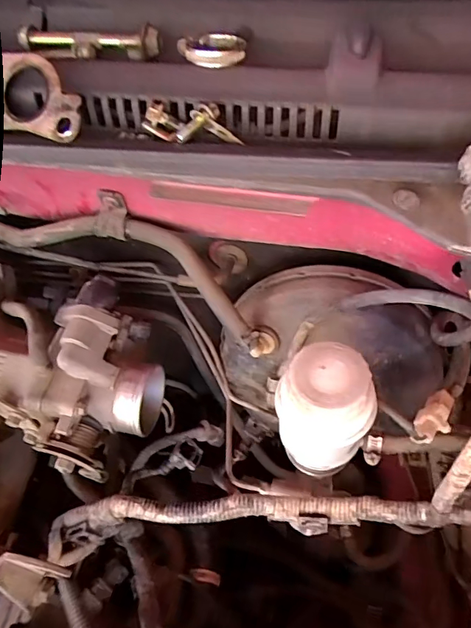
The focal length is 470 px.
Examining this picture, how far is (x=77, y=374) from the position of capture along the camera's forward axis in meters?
0.359

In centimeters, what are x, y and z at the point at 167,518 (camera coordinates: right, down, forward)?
(-4.7, 14.1, 32.2)

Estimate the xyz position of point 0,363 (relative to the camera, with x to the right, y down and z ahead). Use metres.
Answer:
(-0.188, 0.040, 0.374)

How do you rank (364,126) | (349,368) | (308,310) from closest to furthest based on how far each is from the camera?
(349,368) < (364,126) < (308,310)

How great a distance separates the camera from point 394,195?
29.7 cm

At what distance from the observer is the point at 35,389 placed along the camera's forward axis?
35.7cm

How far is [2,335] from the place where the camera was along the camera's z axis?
395 mm

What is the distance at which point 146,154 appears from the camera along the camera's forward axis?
30.6cm

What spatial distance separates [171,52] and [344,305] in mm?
226

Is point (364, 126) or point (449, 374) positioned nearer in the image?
point (364, 126)

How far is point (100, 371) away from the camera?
14.33 inches

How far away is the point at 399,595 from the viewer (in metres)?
0.446

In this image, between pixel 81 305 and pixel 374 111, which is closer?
pixel 374 111

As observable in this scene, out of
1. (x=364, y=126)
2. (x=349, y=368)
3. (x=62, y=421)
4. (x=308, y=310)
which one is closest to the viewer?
(x=349, y=368)

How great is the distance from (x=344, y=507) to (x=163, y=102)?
295 millimetres

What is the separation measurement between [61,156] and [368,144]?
0.678ft

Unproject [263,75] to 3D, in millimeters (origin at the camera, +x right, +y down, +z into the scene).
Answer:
(19, -161, 316)

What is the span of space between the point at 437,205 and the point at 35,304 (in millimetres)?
371

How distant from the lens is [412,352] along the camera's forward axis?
390 mm

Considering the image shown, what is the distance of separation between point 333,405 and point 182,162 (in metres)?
0.182

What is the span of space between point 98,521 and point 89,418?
78 mm

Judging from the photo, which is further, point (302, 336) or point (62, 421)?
point (302, 336)

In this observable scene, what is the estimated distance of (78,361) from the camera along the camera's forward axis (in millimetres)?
357
